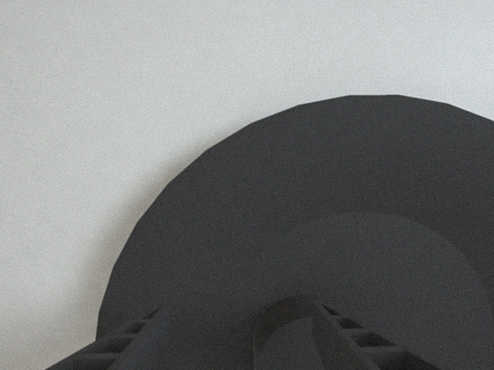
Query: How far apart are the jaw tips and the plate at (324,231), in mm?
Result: Roughly 56 millimeters.
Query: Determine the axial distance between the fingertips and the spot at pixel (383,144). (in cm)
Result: Roughly 1.9 centimeters.
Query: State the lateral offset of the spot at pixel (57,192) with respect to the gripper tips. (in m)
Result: 0.085 meters left.
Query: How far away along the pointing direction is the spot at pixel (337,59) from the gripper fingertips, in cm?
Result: Roughly 3.0 centimeters.
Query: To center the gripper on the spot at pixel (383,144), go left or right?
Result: Right.
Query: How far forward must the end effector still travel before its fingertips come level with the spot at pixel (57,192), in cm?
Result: Roughly 3.0 centimeters.
